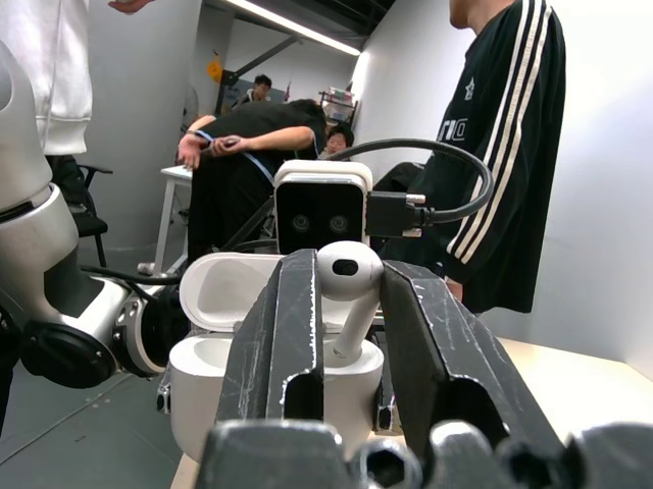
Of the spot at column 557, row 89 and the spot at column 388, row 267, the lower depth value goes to the spot at column 388, row 267.
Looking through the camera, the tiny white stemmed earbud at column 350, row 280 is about 0.10 meters away.
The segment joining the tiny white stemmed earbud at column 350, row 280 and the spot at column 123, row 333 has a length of 0.24 meters.
